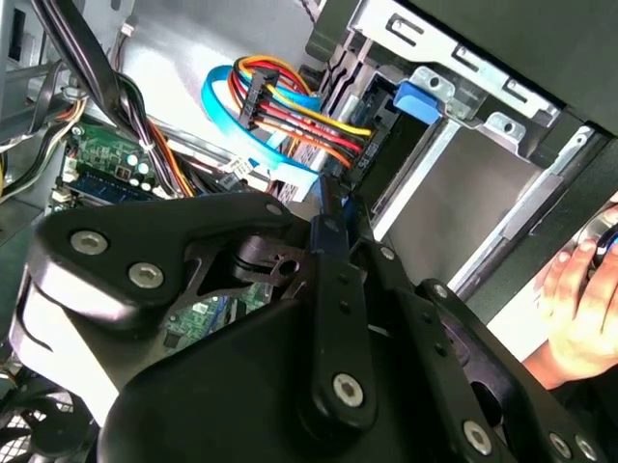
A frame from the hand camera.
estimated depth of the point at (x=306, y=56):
27.6 cm.
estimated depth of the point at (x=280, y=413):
6.3 cm.
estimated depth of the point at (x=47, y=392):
32.7 cm.
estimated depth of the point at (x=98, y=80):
17.1 cm.
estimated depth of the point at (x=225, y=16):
26.2 cm.
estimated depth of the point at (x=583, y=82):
12.5 cm.
